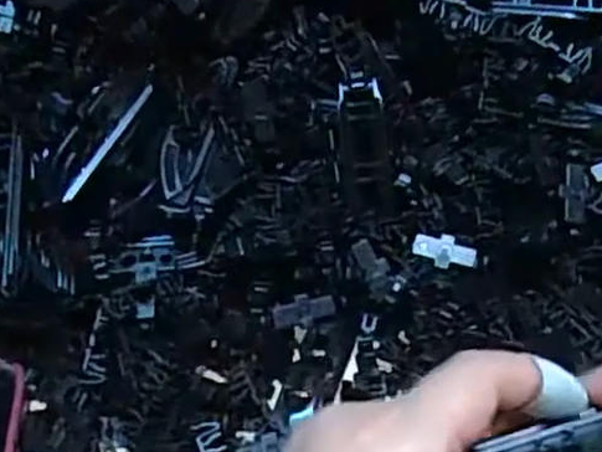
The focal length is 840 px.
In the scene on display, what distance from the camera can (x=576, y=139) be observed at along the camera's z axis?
0.35 meters

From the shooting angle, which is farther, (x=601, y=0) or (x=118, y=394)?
(x=601, y=0)

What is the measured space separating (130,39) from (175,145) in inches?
1.89

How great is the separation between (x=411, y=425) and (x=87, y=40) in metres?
0.22

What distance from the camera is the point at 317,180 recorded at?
1.173 ft

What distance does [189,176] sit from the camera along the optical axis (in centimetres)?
34.7

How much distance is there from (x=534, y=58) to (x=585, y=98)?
2.9cm

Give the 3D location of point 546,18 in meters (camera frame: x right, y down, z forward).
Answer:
(0.113, -0.096, 0.380)

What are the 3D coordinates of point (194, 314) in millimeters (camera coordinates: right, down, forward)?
(-44, 36, 348)

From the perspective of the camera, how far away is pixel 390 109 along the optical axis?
0.38 metres

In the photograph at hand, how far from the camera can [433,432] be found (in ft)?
0.68

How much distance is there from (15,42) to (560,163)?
23.1 centimetres

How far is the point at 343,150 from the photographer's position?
1.161 ft

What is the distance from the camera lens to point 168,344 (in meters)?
0.34

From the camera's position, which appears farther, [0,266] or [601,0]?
[601,0]

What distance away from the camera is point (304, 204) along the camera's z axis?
355 mm

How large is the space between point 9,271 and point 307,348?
12.0 cm

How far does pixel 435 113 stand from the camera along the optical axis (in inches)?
14.68

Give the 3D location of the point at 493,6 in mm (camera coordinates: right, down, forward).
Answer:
(88, -100, 377)

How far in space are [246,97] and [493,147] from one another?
0.11 meters
